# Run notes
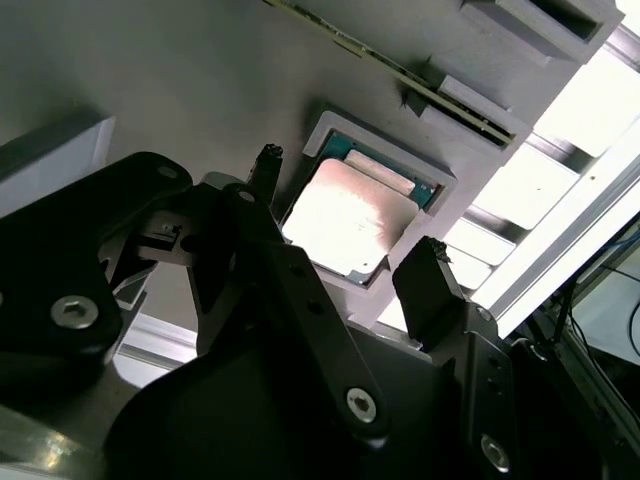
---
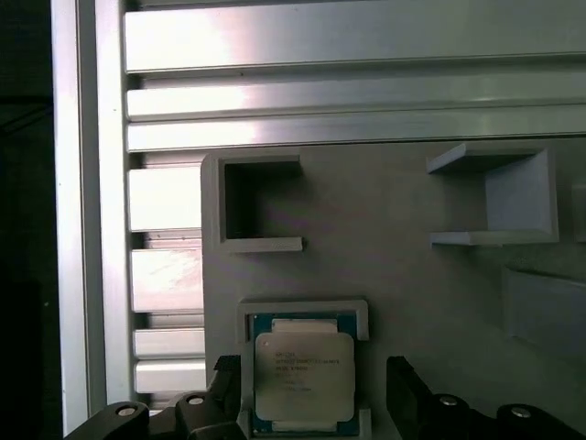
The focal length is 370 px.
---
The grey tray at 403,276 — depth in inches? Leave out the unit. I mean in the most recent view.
6.7
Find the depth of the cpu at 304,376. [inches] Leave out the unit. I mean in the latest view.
6.1
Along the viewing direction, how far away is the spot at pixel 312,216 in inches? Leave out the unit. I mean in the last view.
6.8
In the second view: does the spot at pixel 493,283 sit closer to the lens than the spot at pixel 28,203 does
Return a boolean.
true
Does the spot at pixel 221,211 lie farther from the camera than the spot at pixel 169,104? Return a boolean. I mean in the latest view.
false
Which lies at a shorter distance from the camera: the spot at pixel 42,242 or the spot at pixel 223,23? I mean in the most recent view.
spot at pixel 223,23
